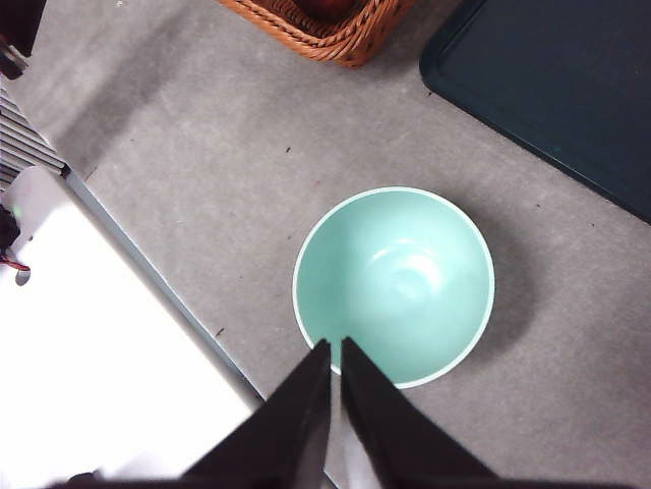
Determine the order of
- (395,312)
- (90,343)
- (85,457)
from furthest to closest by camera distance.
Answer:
(90,343), (85,457), (395,312)

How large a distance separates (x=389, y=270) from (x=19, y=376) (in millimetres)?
348

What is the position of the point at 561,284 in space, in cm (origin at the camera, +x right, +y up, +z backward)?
(14.3, -2.6, -28.9)

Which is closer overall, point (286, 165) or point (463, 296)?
point (463, 296)

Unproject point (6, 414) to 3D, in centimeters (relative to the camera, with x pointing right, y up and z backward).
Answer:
(-29.0, -15.2, -40.6)

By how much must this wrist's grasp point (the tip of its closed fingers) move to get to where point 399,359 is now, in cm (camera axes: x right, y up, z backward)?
(3.7, -3.8, -14.5)

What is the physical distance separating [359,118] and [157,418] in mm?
283

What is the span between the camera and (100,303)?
40.4 cm

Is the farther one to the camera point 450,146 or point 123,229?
point 123,229

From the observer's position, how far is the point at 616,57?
1.017 ft

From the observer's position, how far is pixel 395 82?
0.366 m

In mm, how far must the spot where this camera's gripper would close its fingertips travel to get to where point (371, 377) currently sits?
27

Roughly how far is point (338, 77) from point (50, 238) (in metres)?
0.314

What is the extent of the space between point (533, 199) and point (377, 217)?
0.354 feet

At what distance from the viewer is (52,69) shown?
20.27 inches

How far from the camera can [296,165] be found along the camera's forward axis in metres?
0.376

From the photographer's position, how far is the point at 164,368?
1.201 feet

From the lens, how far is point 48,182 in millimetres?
467

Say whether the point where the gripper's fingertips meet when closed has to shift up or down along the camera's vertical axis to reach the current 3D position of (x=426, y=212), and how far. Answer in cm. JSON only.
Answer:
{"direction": "up", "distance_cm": 4.8}

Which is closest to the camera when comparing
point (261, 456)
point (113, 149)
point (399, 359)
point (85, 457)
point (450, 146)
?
point (261, 456)

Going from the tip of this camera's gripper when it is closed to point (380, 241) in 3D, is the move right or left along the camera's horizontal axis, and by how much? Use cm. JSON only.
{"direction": "right", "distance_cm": 3.1}

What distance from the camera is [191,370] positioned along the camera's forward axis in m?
0.358

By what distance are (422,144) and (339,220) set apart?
11.2 centimetres

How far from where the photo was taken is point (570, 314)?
283mm

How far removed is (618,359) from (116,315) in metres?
0.375

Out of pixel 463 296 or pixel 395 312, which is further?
pixel 395 312

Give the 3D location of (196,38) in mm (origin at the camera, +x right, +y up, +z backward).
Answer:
(-134, 201, -452)
